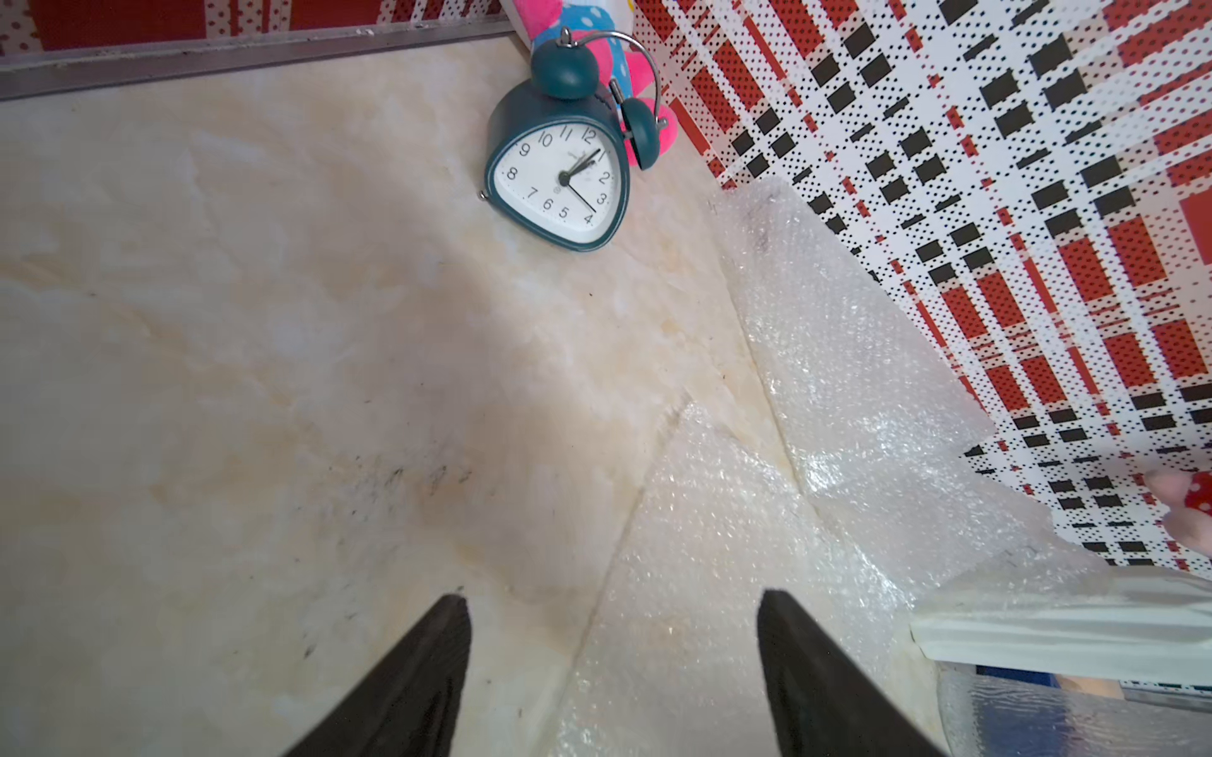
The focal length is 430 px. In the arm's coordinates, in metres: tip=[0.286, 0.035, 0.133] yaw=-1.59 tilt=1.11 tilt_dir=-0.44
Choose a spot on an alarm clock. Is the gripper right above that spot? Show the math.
Alarm clock: pixel (565, 124)
Spot straight below the gripper: (426, 614)
Offset right in the picture ≈ 0.002 m
Offset up in the picture ≈ 0.211 m
Picture right, in the arm's axes = (cos(yaw), sin(yaw)) = (cos(-1.59), sin(-1.59)) = (-0.019, -1.000)
Picture up, in the arm's axes = (-sin(yaw), cos(yaw)) = (1.000, -0.019)
Move = offset right · picture right + offset up · picture up = 0.002 · (-0.019, -1.000) + 0.211 · (1.000, -0.019) = (0.211, -0.006) m
Target = tip + move = (0.286, 0.035) + (0.211, -0.006) = (0.497, 0.029) m
Length of the move = √(0.211² + (-0.006)²) = 0.211 m
Lined up (within 0.02 m)? 0.211 ≥ 0.02, so no
